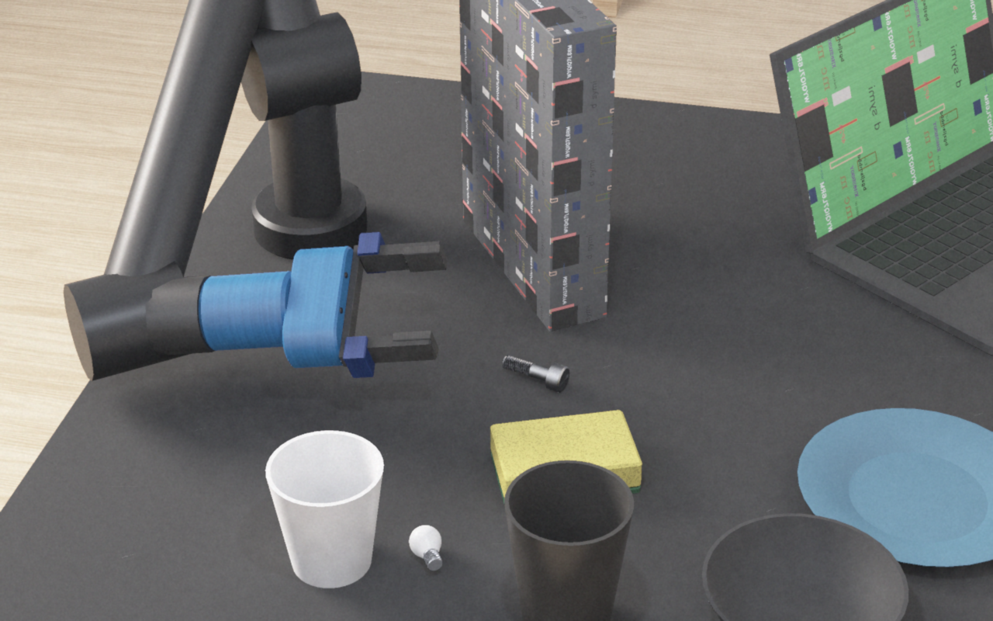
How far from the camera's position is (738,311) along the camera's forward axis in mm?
1598

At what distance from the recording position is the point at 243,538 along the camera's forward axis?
1.357m

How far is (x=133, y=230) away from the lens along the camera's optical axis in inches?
58.07

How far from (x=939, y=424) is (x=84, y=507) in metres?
0.677

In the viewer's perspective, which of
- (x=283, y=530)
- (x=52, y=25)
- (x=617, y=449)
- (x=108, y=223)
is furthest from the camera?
(x=52, y=25)

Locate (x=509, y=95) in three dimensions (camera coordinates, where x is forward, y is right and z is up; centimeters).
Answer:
(153.1, 1.1, 18.3)

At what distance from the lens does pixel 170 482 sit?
141.1 cm

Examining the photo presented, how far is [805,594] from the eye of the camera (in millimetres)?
1298

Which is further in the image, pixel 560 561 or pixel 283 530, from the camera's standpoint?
pixel 283 530

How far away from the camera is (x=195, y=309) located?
4.714 feet

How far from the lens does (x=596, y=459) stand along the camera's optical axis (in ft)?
4.539

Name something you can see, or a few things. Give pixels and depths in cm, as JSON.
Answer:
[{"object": "cup", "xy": [568, 517], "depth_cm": 127.3}, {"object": "box", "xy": [541, 147], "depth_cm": 149.1}]

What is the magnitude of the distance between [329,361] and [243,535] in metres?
0.154

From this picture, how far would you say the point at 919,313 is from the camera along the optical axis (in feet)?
5.197

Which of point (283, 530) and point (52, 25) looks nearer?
point (283, 530)

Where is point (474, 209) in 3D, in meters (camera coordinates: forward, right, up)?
(1.686, -0.021, 0.095)

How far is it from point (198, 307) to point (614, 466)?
35.6cm

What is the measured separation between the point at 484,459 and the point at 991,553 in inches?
15.48
